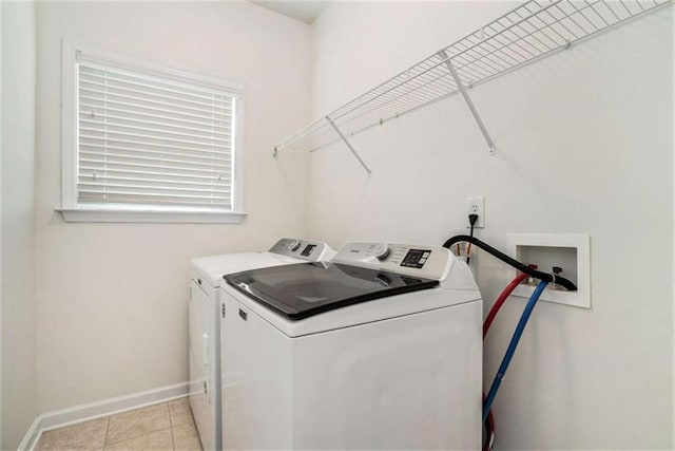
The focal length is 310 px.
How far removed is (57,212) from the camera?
176cm

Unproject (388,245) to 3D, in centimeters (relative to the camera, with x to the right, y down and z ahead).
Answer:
(22, 8, 132)

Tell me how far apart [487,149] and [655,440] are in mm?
997

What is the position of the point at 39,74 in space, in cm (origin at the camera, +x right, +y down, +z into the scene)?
(-163, -82, 171)

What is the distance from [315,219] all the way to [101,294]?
57.2 inches

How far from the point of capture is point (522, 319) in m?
1.04

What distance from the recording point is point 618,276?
0.90 meters

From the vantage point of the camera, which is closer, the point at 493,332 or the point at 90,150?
the point at 493,332

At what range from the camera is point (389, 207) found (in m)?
1.71

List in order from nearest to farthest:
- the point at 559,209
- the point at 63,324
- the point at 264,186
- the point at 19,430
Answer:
the point at 559,209 → the point at 19,430 → the point at 63,324 → the point at 264,186

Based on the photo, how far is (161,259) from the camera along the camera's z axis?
204 cm

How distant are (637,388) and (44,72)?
2895mm

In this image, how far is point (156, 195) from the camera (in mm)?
2043

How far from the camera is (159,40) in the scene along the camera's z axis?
6.65 ft

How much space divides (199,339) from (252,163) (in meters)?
1.30

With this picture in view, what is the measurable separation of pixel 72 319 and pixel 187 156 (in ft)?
3.89

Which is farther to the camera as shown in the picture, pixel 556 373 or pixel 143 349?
pixel 143 349

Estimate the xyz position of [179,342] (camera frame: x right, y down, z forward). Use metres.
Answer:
(-1.06, 0.79, 2.10)

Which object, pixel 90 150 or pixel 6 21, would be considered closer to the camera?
pixel 6 21

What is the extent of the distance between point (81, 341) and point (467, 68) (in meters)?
2.51

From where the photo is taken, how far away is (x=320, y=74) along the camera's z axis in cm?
245

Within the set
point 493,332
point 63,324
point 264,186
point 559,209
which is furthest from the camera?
point 264,186

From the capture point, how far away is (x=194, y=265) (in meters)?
1.74
